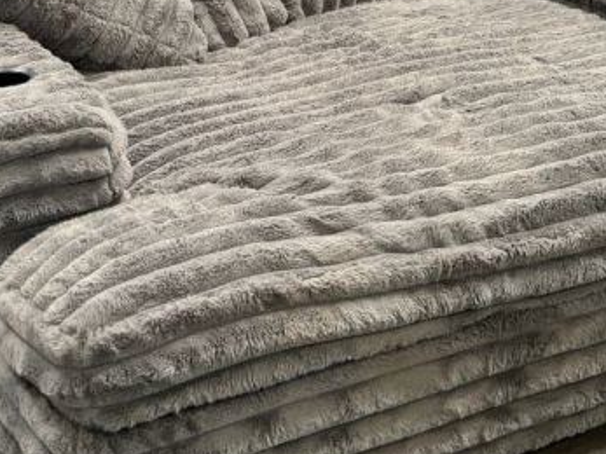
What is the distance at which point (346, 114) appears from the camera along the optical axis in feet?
7.68

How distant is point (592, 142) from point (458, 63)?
0.48 m

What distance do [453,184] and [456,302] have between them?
19cm

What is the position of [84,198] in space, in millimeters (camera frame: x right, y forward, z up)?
(-289, 1971, 38)

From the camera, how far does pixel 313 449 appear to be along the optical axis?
1.88 metres

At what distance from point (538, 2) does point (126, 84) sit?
0.95 m

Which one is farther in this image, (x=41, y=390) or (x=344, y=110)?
(x=344, y=110)

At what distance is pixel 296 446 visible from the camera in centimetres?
186

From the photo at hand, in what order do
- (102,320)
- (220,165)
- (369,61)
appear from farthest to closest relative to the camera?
(369,61) → (220,165) → (102,320)

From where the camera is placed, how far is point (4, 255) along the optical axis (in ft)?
6.42

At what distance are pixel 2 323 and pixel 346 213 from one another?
455mm

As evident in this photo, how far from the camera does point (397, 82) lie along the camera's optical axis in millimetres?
2478

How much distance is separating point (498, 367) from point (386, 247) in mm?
266

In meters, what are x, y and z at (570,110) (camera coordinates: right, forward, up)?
(0.41, 2.27, 0.18)

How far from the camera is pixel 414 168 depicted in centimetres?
208

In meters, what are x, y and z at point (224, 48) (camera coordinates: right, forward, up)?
(-0.14, 2.68, 0.32)

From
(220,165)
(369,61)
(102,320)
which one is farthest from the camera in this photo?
(369,61)

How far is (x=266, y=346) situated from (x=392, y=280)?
0.19 metres

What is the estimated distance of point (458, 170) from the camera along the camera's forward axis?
2060mm

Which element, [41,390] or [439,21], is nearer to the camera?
[41,390]

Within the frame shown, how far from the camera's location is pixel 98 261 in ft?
5.81

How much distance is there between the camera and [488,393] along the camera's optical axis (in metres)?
2.02

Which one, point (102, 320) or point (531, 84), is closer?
point (102, 320)
